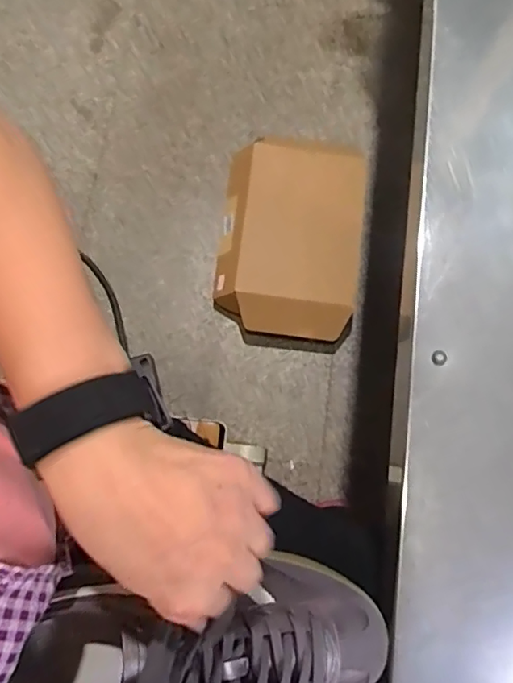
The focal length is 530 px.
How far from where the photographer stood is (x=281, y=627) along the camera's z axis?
1.100ft

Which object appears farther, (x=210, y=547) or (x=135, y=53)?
(x=135, y=53)

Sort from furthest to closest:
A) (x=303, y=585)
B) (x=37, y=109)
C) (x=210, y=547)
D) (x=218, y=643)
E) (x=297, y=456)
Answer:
(x=37, y=109)
(x=297, y=456)
(x=303, y=585)
(x=218, y=643)
(x=210, y=547)

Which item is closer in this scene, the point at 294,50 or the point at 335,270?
the point at 335,270

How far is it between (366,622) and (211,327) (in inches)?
34.73

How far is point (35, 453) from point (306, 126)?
1310mm

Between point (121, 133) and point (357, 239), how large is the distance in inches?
24.80

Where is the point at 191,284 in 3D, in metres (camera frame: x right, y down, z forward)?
(-0.150, -0.131, 1.214)

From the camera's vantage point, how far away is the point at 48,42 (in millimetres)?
1408

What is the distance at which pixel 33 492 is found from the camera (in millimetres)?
291

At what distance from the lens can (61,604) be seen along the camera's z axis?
1.022 feet

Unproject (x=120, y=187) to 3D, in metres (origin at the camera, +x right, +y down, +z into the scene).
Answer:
(-0.329, -0.374, 1.275)

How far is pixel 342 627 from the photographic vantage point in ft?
1.18

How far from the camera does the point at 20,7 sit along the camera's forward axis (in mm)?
1409

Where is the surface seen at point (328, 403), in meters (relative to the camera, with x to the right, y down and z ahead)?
(0.158, 0.135, 1.150)

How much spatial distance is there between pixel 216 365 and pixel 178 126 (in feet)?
2.04

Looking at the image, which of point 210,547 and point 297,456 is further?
point 297,456

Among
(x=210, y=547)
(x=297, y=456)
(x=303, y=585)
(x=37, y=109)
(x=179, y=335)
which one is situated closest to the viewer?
(x=210, y=547)

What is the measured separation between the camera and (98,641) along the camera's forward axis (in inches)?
13.87

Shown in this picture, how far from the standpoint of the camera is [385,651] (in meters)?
0.37

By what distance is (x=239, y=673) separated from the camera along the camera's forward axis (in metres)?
0.32

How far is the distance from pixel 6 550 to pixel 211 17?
58.68 inches

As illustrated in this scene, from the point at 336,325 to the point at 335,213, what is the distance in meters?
0.28
